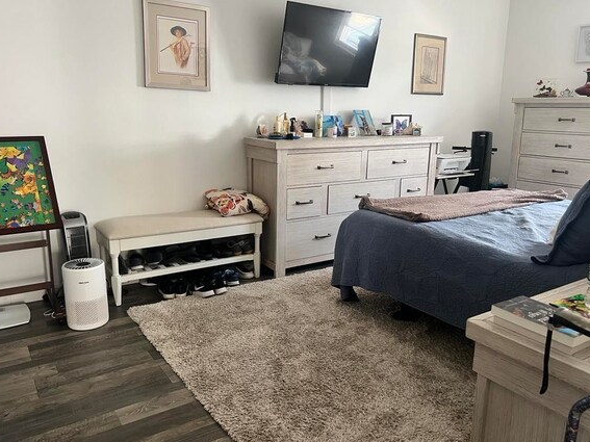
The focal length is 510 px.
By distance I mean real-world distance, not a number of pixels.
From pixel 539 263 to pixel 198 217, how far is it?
7.12 feet

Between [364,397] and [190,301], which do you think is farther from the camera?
[190,301]

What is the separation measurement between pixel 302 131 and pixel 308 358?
1.99 meters

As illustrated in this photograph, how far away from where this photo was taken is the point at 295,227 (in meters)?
3.69

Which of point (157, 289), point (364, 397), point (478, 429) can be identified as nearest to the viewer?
point (478, 429)

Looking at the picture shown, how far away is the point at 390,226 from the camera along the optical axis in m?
2.77

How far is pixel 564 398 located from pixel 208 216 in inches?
105

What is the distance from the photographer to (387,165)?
13.3 ft

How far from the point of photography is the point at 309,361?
97.0 inches

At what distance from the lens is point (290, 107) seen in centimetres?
405

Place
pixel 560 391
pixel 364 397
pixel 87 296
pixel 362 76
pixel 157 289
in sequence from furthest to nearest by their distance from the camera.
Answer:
1. pixel 362 76
2. pixel 157 289
3. pixel 87 296
4. pixel 364 397
5. pixel 560 391

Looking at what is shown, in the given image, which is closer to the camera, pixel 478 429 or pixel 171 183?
pixel 478 429

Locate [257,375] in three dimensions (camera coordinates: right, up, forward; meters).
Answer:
(-0.17, -0.71, 2.33)

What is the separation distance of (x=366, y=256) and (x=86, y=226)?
5.74ft

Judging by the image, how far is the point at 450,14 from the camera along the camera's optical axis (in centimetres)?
478

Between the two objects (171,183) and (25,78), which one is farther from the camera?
(171,183)

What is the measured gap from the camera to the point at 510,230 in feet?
8.60

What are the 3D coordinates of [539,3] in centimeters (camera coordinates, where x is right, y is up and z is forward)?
(239, 213, 490)

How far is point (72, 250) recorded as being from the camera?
3136mm

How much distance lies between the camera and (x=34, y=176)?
9.52 feet

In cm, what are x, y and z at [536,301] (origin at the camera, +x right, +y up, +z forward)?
(65, -21, 135)

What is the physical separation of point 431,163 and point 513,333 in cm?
321

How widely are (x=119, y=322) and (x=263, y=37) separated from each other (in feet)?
7.50
